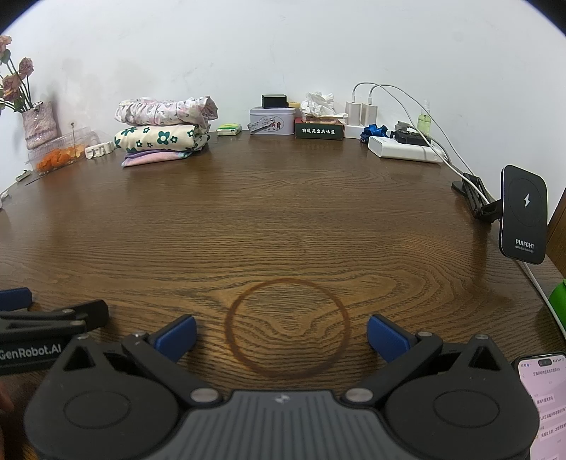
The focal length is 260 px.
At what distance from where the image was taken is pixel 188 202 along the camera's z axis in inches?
11.54

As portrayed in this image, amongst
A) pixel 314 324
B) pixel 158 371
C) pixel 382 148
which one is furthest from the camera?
pixel 382 148

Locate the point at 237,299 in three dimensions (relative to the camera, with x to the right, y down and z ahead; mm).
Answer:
(-28, 31, 176)

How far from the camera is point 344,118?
483 millimetres

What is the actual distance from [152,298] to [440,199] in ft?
1.107

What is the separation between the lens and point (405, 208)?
27.0 centimetres

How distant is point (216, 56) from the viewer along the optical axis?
1.612 feet

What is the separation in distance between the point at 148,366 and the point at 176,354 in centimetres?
4.1

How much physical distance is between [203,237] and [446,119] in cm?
60.1

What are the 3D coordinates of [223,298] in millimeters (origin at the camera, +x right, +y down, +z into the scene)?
(-39, 31, 176)

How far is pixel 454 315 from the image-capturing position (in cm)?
15.3

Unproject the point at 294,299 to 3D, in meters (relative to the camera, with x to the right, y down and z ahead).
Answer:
(0.010, 0.031, 0.174)

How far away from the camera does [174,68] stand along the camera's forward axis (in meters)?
0.509

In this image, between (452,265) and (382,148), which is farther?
(382,148)

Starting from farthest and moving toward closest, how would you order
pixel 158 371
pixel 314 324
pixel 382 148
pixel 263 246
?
pixel 382 148 > pixel 263 246 > pixel 314 324 > pixel 158 371

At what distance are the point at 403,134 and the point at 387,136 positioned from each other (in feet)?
0.197

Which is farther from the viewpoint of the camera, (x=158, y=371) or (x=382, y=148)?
(x=382, y=148)

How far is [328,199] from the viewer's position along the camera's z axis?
289mm

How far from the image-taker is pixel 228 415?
0.154 feet

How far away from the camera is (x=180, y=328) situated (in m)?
0.111

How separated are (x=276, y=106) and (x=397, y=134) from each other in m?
0.266

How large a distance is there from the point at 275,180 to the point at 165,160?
225 mm

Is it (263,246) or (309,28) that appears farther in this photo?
(309,28)
